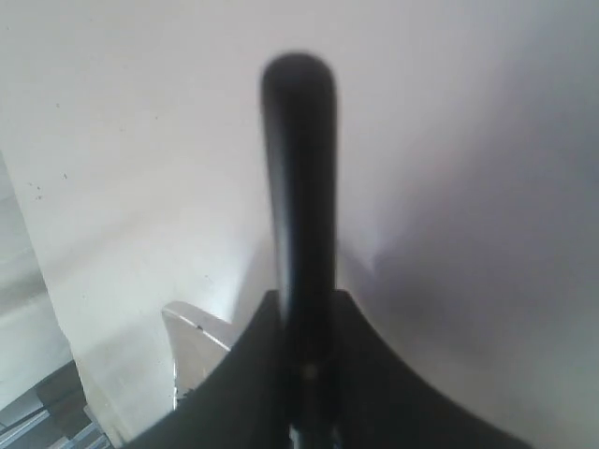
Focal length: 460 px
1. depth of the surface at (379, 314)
12.0 cm
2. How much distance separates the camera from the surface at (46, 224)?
44.7 cm
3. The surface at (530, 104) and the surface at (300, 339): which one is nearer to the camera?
The surface at (530, 104)
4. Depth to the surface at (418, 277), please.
10.3 cm
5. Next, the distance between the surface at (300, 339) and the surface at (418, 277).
3.1 cm
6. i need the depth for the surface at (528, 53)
6.6 cm
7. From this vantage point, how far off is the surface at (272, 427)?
7.6 cm
